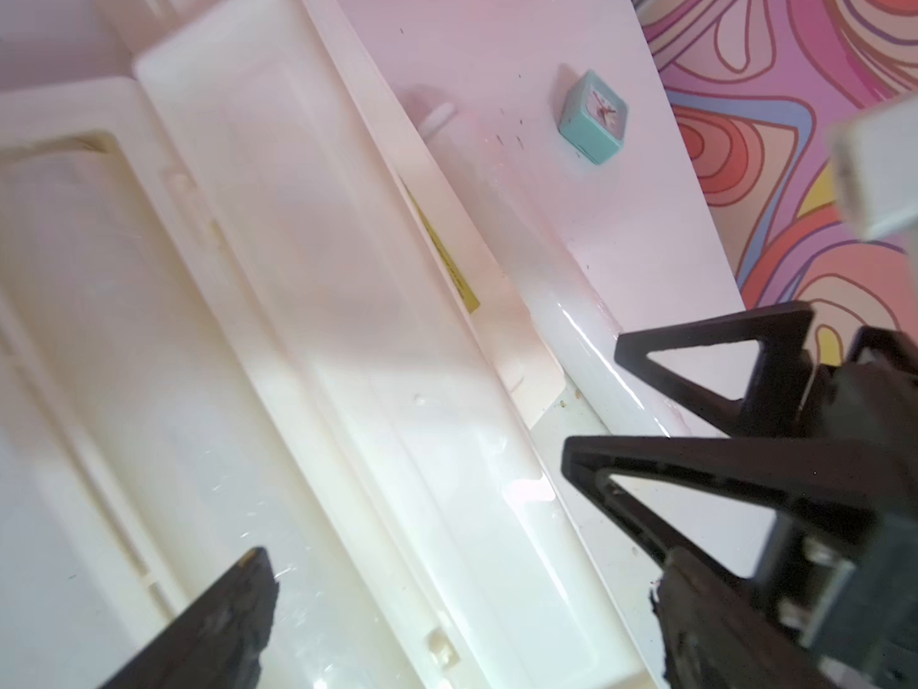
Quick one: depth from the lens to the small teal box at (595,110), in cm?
40.6
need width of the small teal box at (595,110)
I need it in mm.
72
